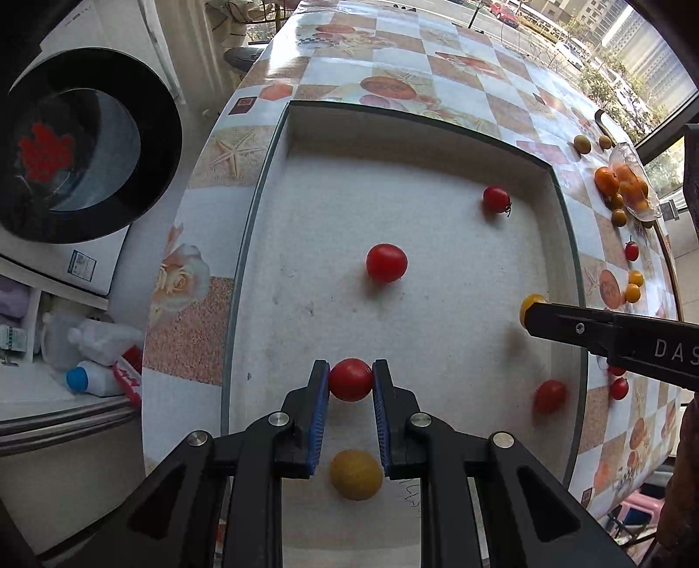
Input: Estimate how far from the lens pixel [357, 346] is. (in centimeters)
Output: 14.3 cm
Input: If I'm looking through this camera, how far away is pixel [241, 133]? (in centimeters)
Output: 17.0 cm
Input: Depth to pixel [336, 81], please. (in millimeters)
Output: 191 mm
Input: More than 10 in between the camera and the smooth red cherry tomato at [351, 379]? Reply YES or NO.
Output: NO
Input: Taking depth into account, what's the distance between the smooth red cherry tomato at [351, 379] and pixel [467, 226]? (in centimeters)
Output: 12.7 cm
